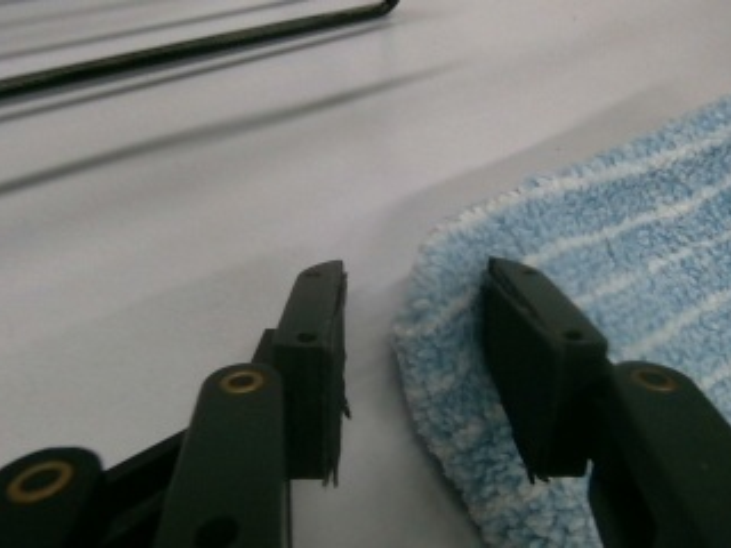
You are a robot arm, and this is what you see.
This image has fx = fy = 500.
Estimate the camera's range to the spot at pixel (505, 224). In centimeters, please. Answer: 9.8 centimeters
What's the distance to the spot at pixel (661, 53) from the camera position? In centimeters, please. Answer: 18.8 centimeters
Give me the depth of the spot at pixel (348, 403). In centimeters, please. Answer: 11.2 centimeters
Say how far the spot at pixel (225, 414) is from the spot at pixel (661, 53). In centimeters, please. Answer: 20.7 centimeters
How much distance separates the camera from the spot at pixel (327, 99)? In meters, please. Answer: 0.144 meters
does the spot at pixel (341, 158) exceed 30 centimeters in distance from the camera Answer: No
